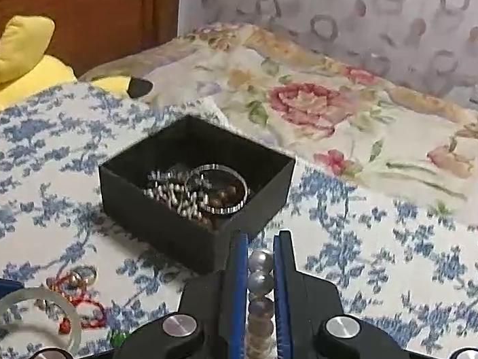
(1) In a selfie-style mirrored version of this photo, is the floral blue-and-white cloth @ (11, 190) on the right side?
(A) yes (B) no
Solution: A
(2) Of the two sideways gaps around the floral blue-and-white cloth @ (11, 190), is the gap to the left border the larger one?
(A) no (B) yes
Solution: A
